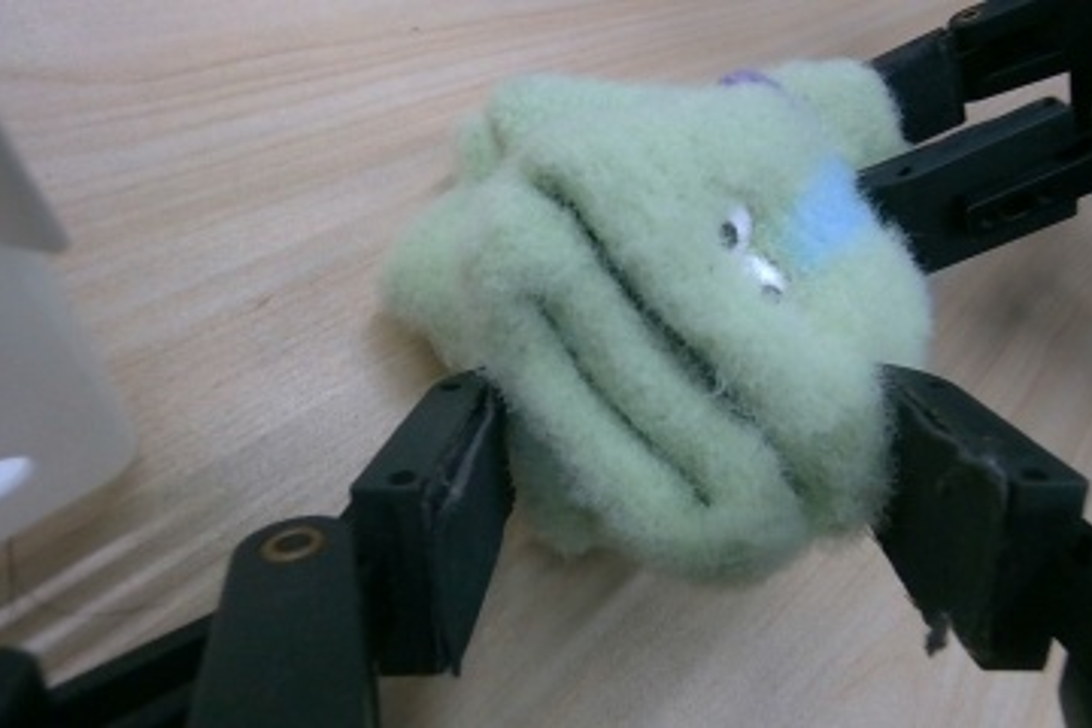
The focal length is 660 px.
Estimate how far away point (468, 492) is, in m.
0.07
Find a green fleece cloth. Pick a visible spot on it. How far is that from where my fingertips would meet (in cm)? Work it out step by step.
Where the fingertips would meet: at (693, 408), depth: about 11.4 cm
Green fleece cloth: at (653, 262), depth: about 8.5 cm
Ahead = object depth - fingertip depth = 8.5 - 11.4 = -2.9 cm
Right of the fingertips: about -0.7 cm
Down from the fingertips: about -2.1 cm
Distance = sqrt(ahead^2 + right^2 + down^2) = sqrt((-2.9)^2 + (-0.7)^2 + (-2.1)^2) = 3.6 cm
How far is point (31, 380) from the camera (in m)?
0.06
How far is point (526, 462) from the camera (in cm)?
9.1
